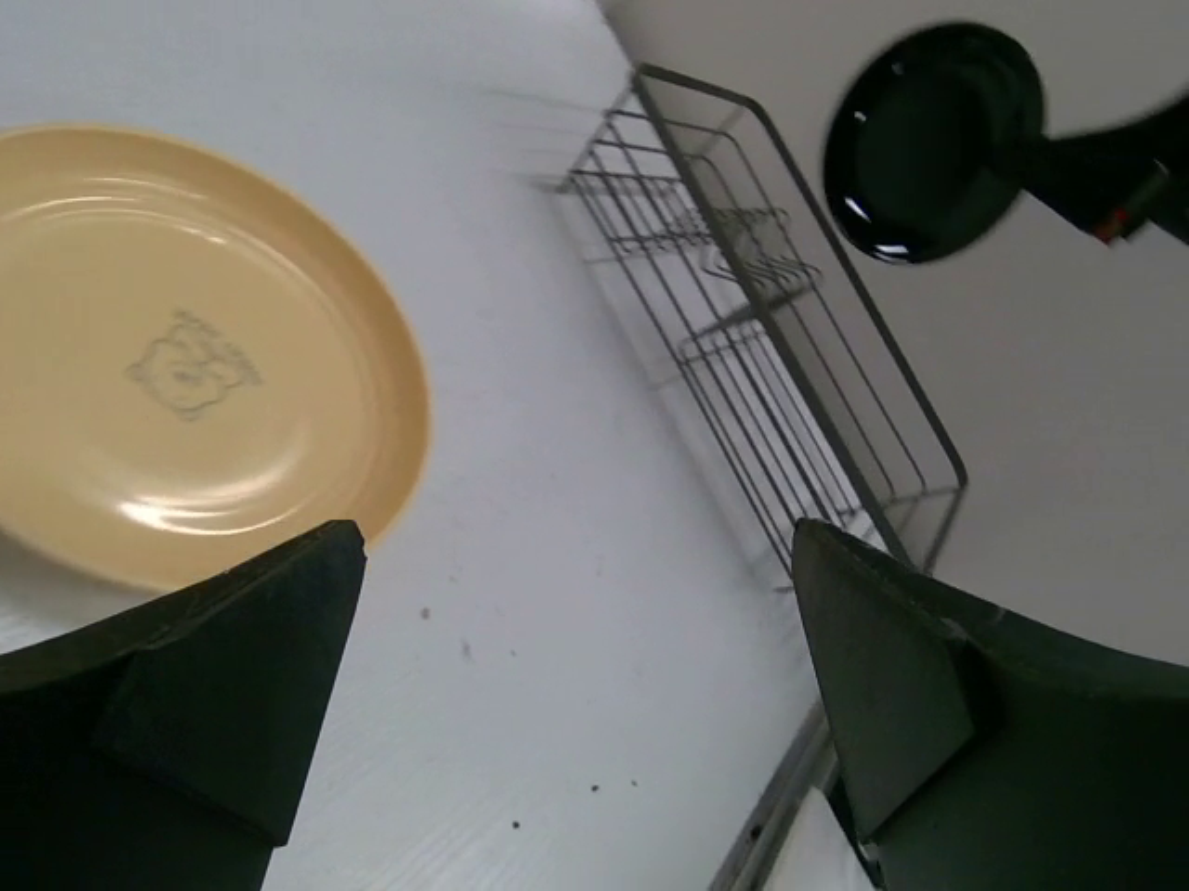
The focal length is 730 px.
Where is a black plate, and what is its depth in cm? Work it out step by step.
Location: (935, 110)
Endpoints: (840, 108), (991, 164)
Apparent size = sqrt((991 - 840)^2 + (164 - 108)^2) = 161 px
Actual size ≈ 10.7 cm
Depth = focal length * actual size / apparent size = 730 * 10.7 / 161 = 48.5 cm
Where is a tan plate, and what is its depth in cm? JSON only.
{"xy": [212, 375], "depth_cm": 29.8}
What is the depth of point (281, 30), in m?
0.418
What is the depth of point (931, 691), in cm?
8.7
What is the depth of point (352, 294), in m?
0.355
